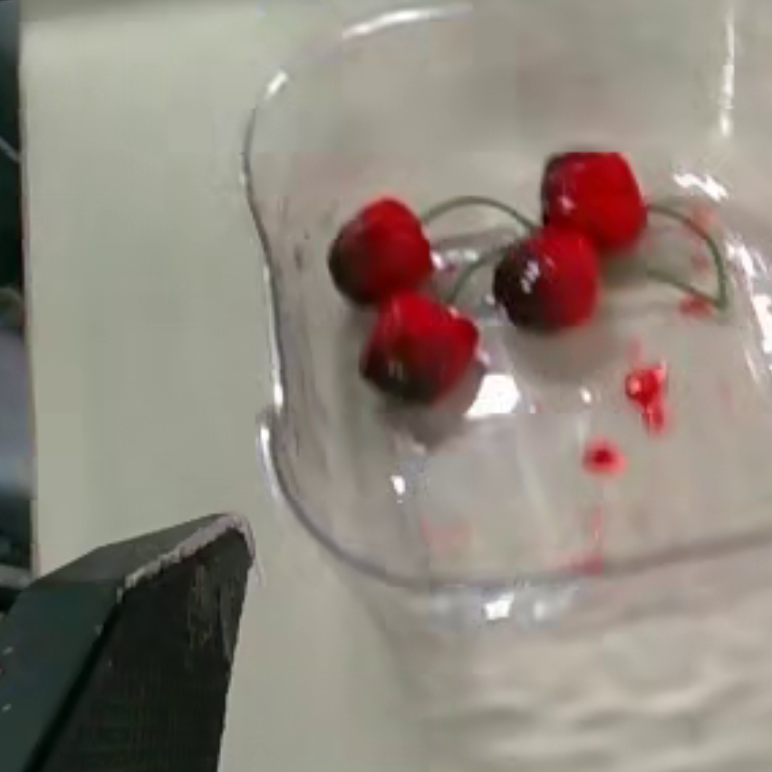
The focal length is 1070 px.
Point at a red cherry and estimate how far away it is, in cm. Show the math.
Position in the image: (381, 254)
Opposite edges: (329, 272), (422, 233)
Size in the image = sqrt((422 - 329)**2 + (272 - 233)**2) = 101 px
Actual size ~ 2.8 cm
Distance from the camera = focal length * actual size / size in the image = 1070 * 2.8 / 101 = 29.7 cm
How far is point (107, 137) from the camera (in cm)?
35.4
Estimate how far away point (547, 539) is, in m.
0.284
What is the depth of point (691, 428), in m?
0.294
